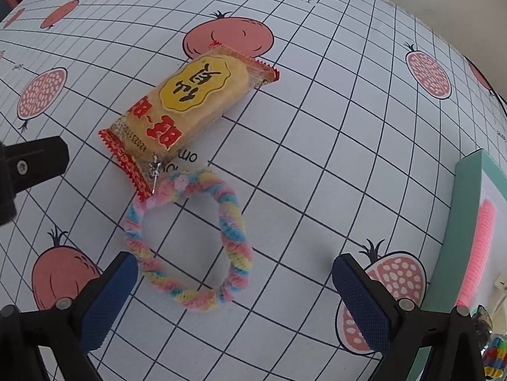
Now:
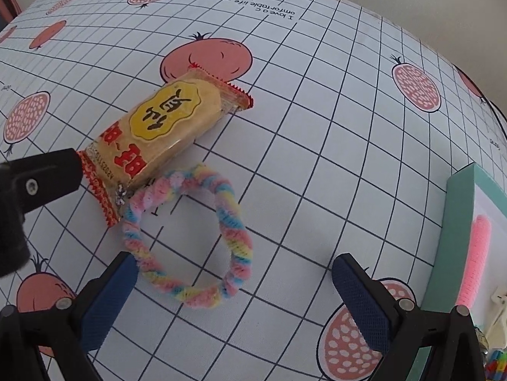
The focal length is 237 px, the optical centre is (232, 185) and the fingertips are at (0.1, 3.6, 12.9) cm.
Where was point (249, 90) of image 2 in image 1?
[273, 65]
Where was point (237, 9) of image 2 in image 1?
out of view
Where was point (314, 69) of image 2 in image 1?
[333, 51]
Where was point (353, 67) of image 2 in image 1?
[369, 51]
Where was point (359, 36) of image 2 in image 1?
[374, 22]
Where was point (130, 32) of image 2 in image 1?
[149, 10]
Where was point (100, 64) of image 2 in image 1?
[119, 39]
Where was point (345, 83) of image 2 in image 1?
[362, 65]
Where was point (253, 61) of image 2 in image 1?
[275, 40]
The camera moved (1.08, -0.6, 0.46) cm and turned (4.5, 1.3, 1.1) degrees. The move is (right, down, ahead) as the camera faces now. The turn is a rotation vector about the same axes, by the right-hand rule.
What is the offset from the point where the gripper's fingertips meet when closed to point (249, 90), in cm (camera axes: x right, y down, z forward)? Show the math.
Match in image 1: (273, 65)
Lens distortion: too large to triangulate
Estimated depth ≈ 14.5 cm
Right of the camera ≈ 1.1 cm
Down from the camera ≈ -6.2 cm
From the fingertips = (right, down, depth) - fingertips = (1.1, -6.2, 14.5) - (0.1, 3.6, 12.9) = (1.0, -9.8, 1.6) cm
Between the fingers? no
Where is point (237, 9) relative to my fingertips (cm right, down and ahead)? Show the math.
Match in image 1: out of view, so can't triangulate
Estimated depth ≈ 18.5 cm
Right of the camera ≈ 0.5 cm
Down from the camera ≈ -17.3 cm
From the fingertips = (right, down, depth) - fingertips = (0.5, -17.3, 18.5) - (0.1, 3.6, 12.9) = (0.4, -20.9, 5.6) cm
Between the fingers? no
